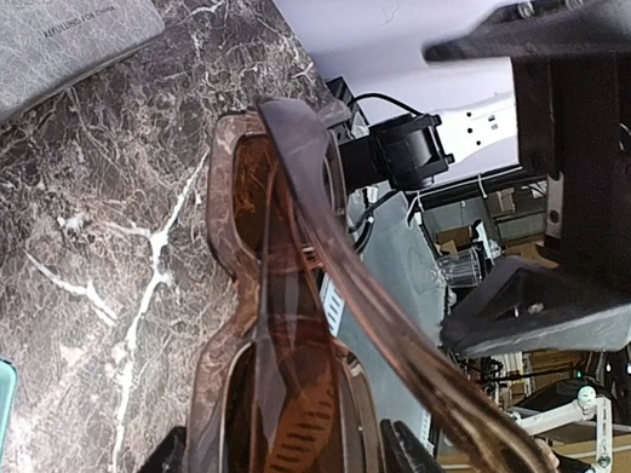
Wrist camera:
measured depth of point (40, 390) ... 17.9 centimetres
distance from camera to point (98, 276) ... 23.0 centimetres
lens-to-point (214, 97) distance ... 36.6 centimetres
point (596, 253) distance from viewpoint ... 14.2 centimetres
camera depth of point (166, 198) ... 29.2 centimetres
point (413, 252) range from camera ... 77.2 centimetres
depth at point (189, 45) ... 34.8 centimetres
